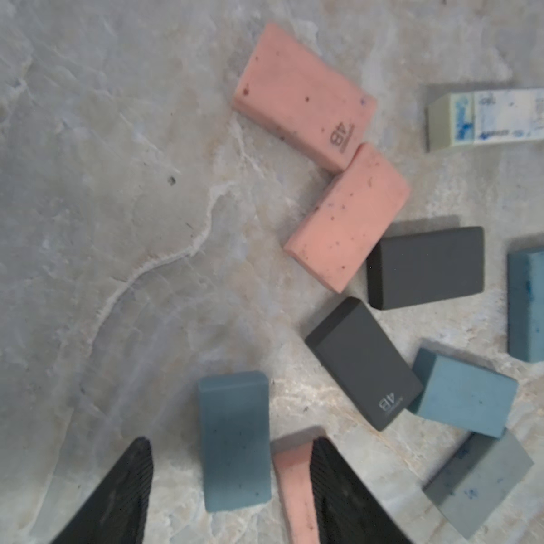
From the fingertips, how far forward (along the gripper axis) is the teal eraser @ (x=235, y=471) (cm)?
Roughly 0.5 cm.
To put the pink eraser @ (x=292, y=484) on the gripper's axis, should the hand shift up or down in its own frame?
The gripper should go down.
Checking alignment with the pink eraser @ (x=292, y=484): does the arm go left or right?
It's right for the pink eraser @ (x=292, y=484).
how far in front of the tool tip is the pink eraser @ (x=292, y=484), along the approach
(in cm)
Roughly 0.6 cm ahead of the tips.
